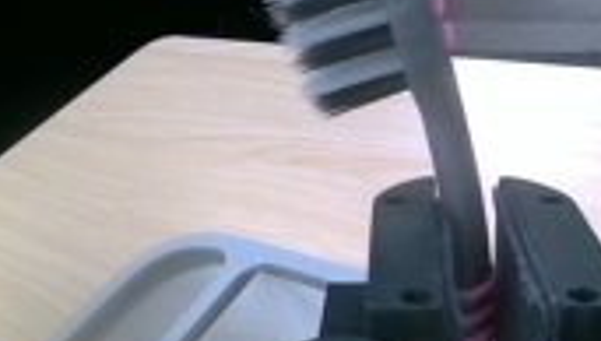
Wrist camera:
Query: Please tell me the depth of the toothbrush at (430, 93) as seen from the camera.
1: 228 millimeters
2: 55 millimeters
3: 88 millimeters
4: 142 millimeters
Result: 3
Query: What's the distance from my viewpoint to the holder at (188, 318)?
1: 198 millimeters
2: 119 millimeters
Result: 1
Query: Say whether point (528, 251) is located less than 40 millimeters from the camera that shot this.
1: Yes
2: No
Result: 2
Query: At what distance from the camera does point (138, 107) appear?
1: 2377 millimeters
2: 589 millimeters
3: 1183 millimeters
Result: 2
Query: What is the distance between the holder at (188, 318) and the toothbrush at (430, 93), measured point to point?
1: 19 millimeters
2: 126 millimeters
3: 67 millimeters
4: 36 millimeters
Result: 2
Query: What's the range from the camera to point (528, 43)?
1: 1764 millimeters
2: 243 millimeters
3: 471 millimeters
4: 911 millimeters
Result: 1
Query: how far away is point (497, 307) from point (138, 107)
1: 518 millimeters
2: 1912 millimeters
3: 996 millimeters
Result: 1
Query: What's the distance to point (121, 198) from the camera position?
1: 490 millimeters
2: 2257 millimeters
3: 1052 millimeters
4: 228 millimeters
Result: 1
